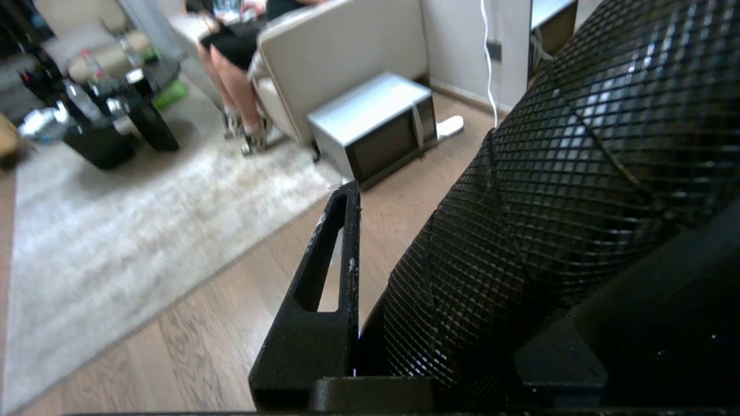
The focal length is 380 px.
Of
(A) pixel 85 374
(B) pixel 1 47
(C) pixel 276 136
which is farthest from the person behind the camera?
(B) pixel 1 47

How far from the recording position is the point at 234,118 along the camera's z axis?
2.228m

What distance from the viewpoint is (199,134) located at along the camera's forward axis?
8.403 feet

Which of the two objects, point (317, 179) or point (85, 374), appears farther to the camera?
point (317, 179)

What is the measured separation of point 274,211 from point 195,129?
4.217 feet

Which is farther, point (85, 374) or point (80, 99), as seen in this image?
point (80, 99)

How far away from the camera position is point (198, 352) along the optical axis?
4.458 feet

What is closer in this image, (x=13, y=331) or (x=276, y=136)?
(x=13, y=331)

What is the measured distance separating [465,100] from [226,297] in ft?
4.880

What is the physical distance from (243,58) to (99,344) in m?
1.404

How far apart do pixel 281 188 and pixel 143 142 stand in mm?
1434

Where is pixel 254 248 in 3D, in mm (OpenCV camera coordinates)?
(-518, 159, 1663)

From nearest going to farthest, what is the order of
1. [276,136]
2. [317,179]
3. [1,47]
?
[317,179] → [276,136] → [1,47]

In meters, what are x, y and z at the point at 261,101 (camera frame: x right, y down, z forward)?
(-0.588, -0.597, 2.006)

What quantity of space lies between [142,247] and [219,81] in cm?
93.2

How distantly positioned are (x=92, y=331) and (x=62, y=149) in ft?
6.925

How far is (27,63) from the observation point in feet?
11.073

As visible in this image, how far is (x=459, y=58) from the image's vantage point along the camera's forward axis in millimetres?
1793

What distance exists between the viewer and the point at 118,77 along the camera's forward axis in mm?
2295

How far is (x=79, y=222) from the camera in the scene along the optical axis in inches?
84.60

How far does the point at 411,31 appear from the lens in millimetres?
1838

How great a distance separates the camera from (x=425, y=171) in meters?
1.711

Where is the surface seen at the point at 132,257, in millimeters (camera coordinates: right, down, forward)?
(-1172, 223, 1816)
